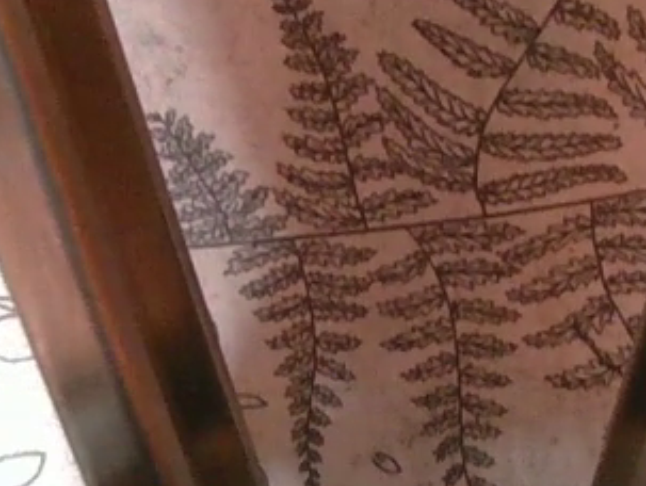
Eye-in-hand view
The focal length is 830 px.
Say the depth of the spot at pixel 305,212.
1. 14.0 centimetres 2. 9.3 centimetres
2.
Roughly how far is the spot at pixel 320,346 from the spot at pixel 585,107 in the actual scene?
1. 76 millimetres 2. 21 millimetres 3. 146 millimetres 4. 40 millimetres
4.
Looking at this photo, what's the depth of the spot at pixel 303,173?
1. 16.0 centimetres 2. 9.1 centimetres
2.
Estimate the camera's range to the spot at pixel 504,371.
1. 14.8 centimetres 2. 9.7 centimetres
2.
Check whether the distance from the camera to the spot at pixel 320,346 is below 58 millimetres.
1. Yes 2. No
2.
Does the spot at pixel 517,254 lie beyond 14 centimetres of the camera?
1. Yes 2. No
2.
